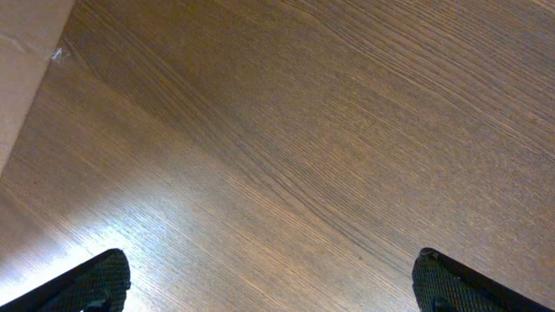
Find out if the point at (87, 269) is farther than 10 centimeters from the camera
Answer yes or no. no
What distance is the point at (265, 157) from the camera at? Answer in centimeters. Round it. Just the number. 31
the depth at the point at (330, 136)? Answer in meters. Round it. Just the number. 0.30
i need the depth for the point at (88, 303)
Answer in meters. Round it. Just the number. 0.07
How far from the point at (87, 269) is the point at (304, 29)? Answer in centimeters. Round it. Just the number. 28
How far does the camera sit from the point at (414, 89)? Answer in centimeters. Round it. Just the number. 28
